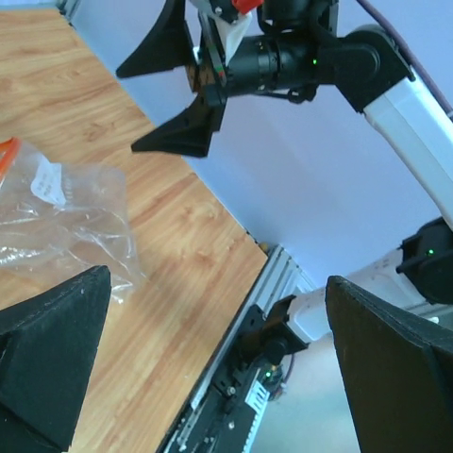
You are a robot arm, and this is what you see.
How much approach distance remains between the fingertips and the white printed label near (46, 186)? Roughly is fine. 24 centimetres or so.
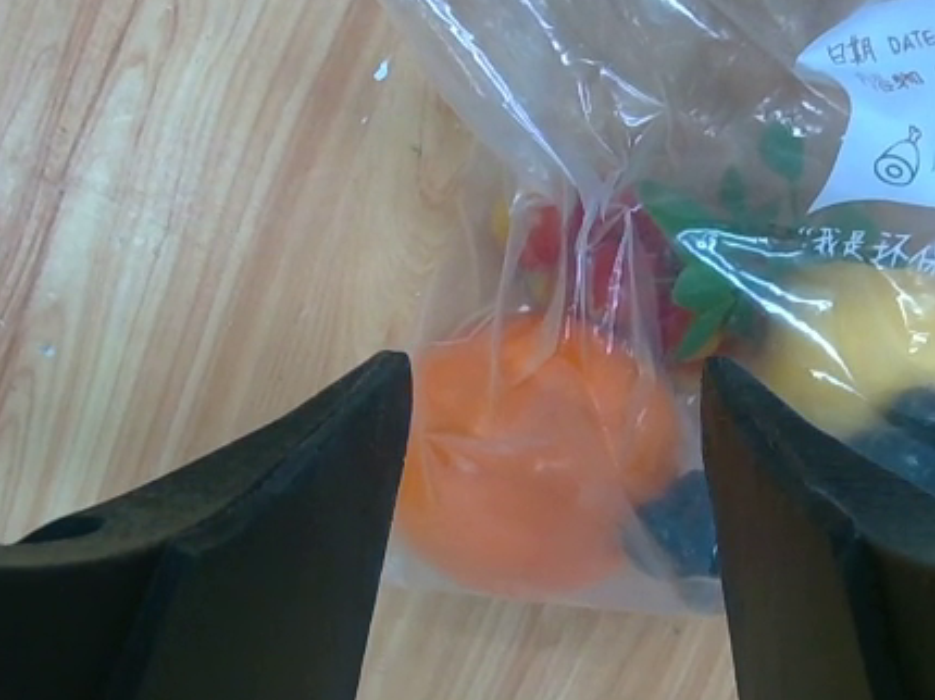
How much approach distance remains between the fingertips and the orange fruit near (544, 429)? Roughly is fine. 2 centimetres or so.
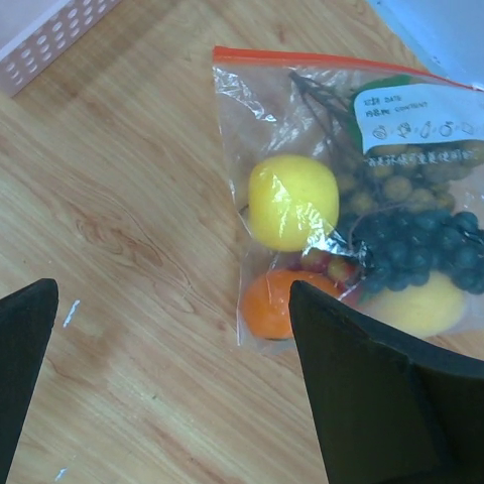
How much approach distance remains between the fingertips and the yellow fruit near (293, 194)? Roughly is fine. 14 centimetres or so.
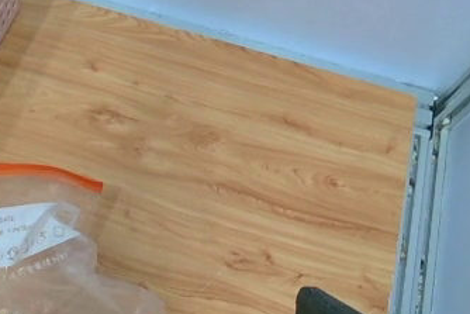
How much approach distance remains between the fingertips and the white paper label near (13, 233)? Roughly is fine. 23 centimetres or so.
